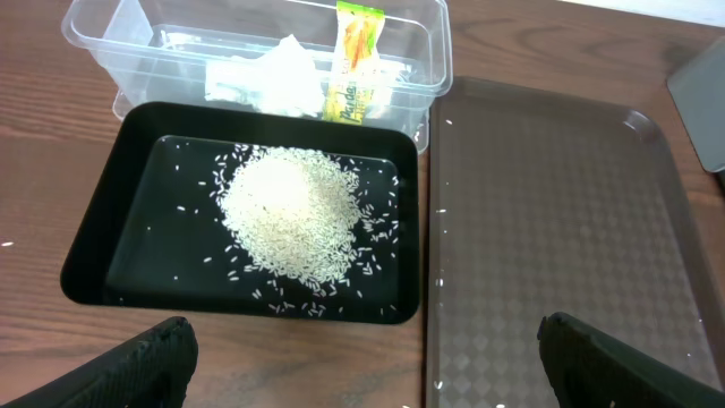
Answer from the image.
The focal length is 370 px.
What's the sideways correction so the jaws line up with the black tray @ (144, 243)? Estimate: 19.5 centimetres to the left.
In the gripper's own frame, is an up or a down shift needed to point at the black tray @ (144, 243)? It's down in the gripper's frame.
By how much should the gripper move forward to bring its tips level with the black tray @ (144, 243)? About 20.4 centimetres, forward only.
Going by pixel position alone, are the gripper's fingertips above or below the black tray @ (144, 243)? The gripper's fingertips appear below the black tray @ (144, 243) in the image.
